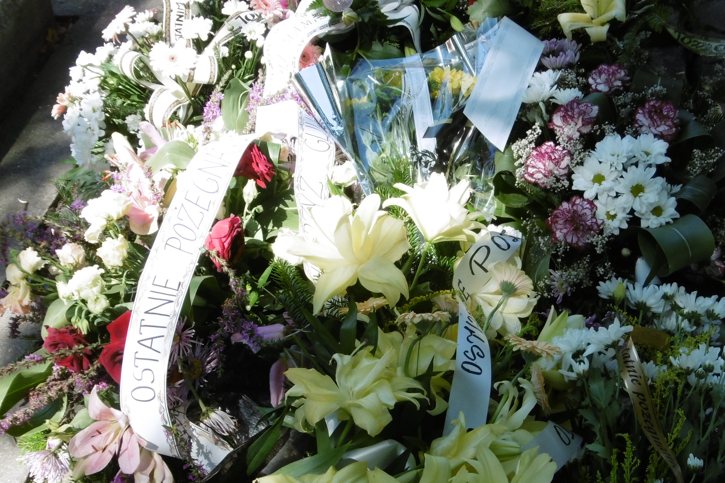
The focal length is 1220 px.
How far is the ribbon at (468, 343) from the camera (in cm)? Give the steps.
Endpoints: (488, 229), (449, 431)
Actual span ≈ 26.5 cm
Apparent span = √((488 − 449)² + (431 − 229)²) = 206 px
Distance from the camera = focal length × actual span / apparent span = 1220 × 26.5 / 206 = 156.9 cm
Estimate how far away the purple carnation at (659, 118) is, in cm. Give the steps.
Endpoints: (634, 120), (679, 120)
Actual span ≈ 6.7 cm
Apparent span = 679 − 634 = 45 px
Distance from the camera = focal length × actual span / apparent span = 1220 × 6.7 / 45 = 181.6 cm
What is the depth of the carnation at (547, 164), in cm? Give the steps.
Endpoints: (525, 164), (570, 164)
Actual span ≈ 6.4 cm
Apparent span = 570 − 525 = 45 px
Distance from the camera = focal length × actual span / apparent span = 1220 × 6.4 / 45 = 173.5 cm
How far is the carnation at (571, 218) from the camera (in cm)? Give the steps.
Endpoints: (554, 238), (593, 203)
Actual span ≈ 7.0 cm
Apparent span = √((593 − 554)² + (238 − 203)²) = 52 px
Distance from the camera = focal length × actual span / apparent span = 1220 × 7.0 / 52 = 164.2 cm
